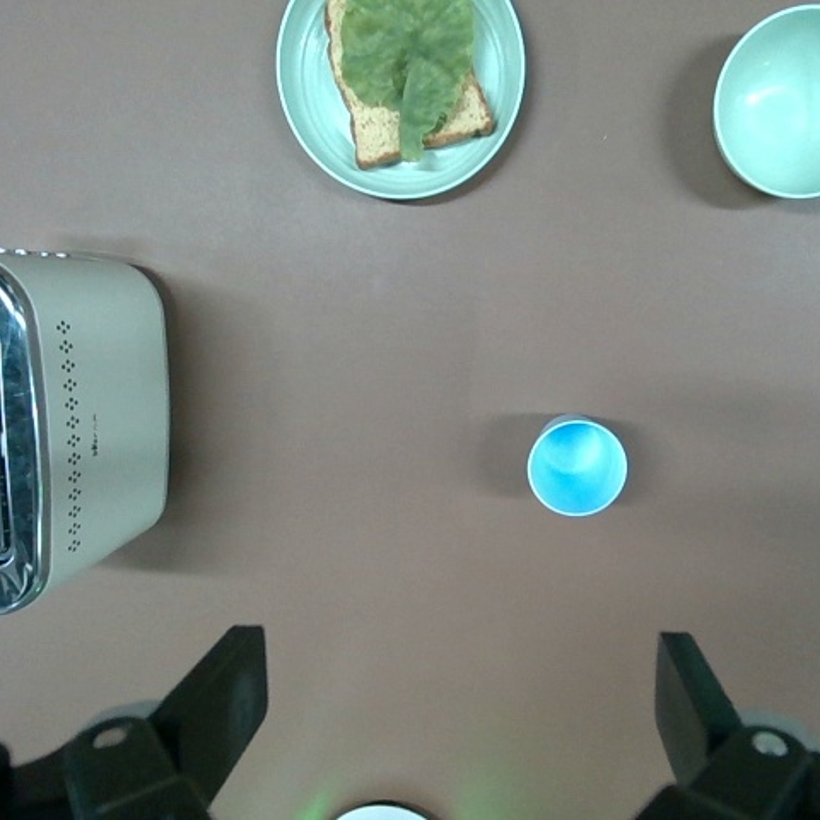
### How far must the end effector move forward until its tips are level with the blue cup @ (576,460) in mm? Number only.
424

### Say whether the arm needs to shift left or right to align with the blue cup @ (576,460).
right

